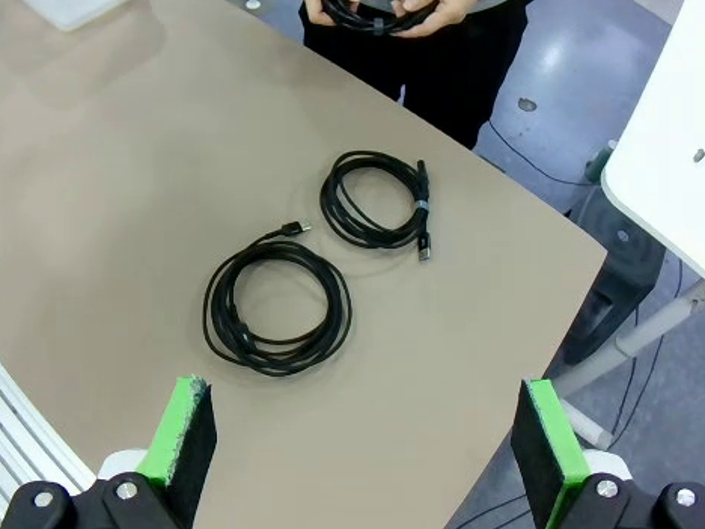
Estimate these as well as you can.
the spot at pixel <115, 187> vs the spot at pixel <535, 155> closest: spot at pixel <115, 187>
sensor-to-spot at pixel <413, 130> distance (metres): 0.72
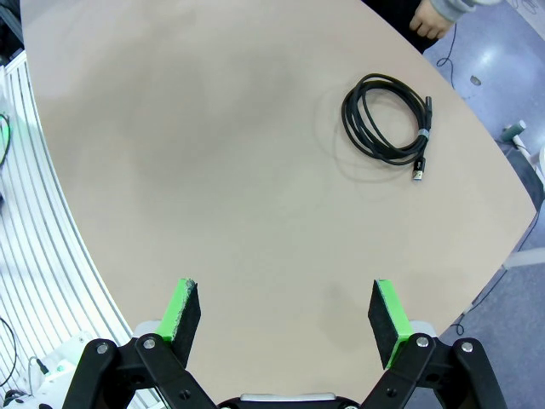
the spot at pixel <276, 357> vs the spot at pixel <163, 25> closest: spot at pixel <276, 357>
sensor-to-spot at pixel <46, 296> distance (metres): 0.34
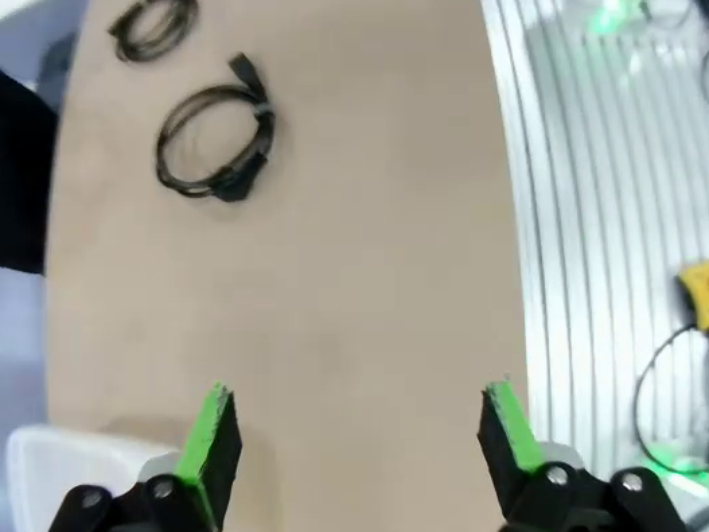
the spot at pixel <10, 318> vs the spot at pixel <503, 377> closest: spot at pixel <503, 377>
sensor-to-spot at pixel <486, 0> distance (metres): 0.66
